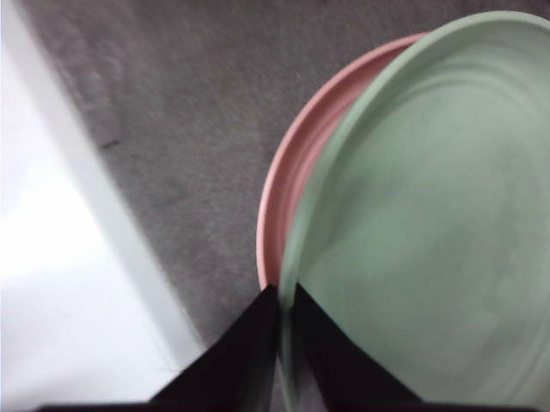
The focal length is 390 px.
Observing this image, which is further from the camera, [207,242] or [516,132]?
[207,242]

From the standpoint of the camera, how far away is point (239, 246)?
0.209 m

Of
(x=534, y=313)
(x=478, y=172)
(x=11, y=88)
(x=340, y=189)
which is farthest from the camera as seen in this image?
(x=11, y=88)

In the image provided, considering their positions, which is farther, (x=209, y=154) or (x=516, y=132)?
(x=209, y=154)

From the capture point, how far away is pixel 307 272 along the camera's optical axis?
0.122 meters

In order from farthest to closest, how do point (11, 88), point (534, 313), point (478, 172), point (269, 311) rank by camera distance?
point (11, 88) → point (534, 313) → point (478, 172) → point (269, 311)

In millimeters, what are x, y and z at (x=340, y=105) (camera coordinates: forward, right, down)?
(197, 30, -51)

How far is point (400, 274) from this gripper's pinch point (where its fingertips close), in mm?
44

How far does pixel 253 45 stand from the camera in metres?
0.212

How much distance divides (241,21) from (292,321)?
0.564 feet

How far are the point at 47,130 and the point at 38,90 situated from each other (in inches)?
0.82

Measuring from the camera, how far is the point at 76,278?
19.9 cm

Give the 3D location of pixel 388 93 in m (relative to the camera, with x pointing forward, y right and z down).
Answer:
(0.113, 0.031, -0.032)

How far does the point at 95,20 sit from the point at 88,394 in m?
0.194

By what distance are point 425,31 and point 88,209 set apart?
209mm

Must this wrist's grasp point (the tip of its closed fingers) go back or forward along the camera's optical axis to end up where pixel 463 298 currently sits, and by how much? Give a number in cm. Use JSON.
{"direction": "forward", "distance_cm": 2.9}

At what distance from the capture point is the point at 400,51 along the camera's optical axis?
0.189 m

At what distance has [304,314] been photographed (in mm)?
98

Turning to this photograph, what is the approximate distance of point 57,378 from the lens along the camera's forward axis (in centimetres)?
19.7

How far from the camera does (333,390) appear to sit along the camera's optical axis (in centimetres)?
6.9

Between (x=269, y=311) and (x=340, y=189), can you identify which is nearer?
(x=269, y=311)

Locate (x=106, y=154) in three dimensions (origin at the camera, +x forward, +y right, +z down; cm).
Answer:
(20.2, -9.1, -2.6)

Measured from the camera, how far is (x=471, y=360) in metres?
0.162

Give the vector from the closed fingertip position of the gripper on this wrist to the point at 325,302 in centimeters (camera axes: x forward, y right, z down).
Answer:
(0.4, 1.3, 0.2)

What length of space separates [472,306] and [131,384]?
0.168 meters

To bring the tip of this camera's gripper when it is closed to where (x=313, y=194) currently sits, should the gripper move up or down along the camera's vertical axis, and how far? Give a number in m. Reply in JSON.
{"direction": "up", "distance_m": 0.032}

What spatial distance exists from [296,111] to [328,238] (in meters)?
0.109
